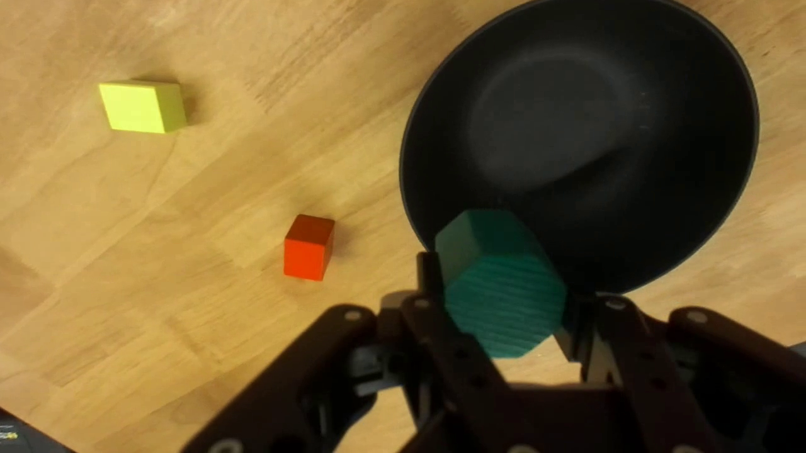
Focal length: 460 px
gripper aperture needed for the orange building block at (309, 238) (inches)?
Roughly 1.2 inches
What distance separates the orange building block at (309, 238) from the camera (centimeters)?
Roughly 31.6 centimeters
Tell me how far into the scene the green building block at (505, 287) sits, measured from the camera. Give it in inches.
Roughly 5.5 inches
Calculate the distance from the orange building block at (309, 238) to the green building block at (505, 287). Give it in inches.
Roughly 7.9 inches
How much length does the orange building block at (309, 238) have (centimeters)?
Roughly 4.4 centimeters
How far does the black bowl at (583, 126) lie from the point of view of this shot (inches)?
Roughly 11.2 inches
